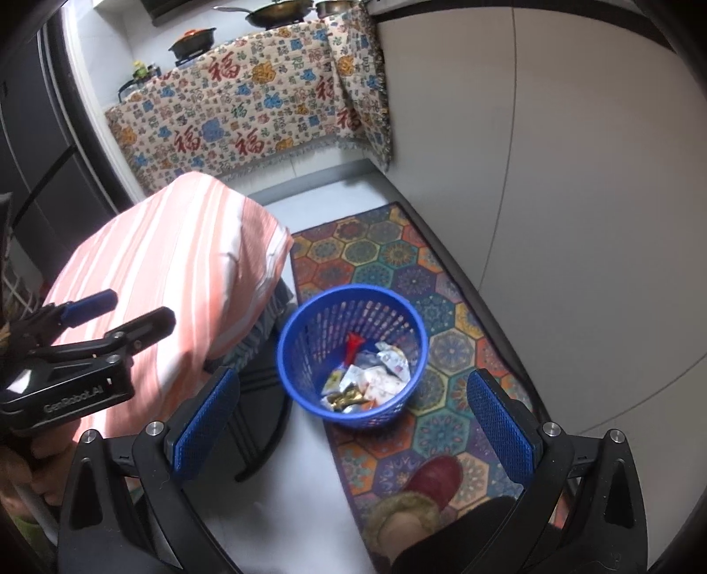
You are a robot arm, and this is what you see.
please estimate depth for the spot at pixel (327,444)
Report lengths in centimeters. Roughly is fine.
55 cm
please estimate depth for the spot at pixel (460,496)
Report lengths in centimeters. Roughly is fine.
41 cm
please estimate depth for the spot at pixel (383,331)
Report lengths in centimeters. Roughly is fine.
57 cm
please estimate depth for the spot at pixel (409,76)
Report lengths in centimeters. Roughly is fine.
50 cm
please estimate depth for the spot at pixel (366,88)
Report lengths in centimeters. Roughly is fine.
69 cm
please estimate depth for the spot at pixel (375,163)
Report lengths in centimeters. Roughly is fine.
105 cm
